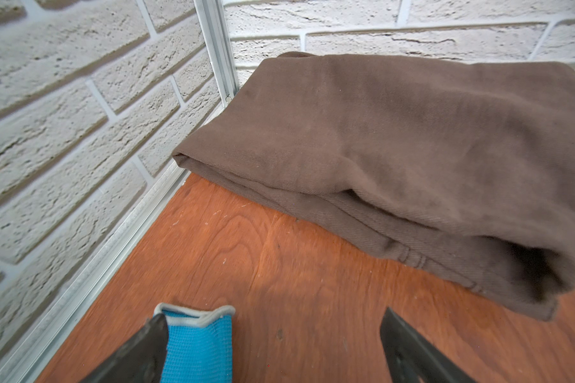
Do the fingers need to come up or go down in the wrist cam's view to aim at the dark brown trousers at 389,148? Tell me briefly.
In the picture, up.
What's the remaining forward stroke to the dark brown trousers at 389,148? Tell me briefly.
Still 5.2 inches.
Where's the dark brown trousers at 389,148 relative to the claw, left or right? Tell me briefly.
Right, I think.
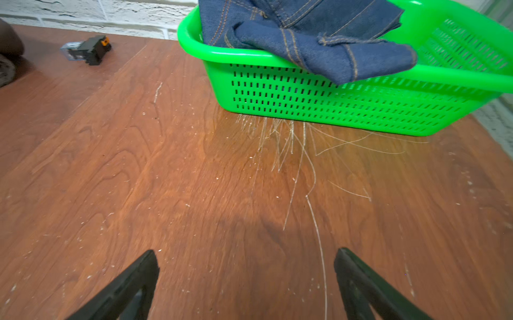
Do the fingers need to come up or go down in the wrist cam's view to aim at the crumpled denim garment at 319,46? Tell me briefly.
In the picture, up.
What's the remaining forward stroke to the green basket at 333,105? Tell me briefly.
Still 6.1 inches.
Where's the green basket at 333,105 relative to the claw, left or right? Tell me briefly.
Right, I think.
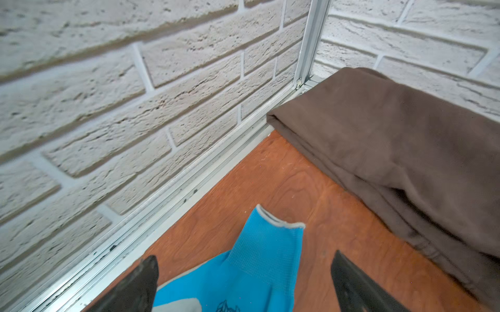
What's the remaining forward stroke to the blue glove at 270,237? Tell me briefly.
Still 3.0 inches.
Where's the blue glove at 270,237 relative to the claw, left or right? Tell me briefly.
Right, I think.
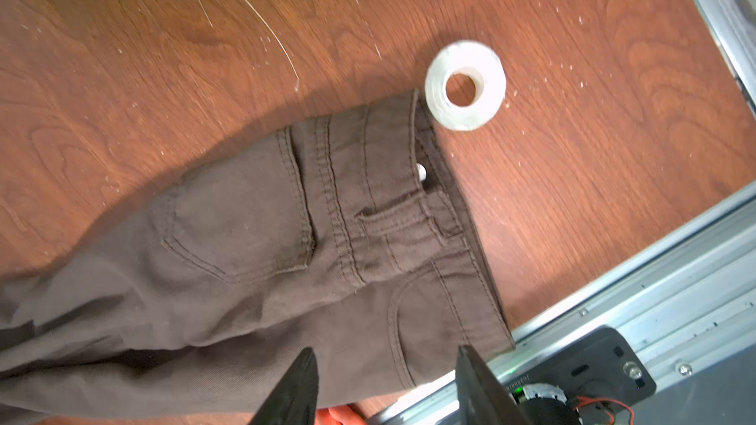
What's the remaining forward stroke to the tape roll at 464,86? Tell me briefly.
Still 6.6 inches.
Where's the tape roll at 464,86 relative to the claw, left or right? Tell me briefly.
Right, I think.
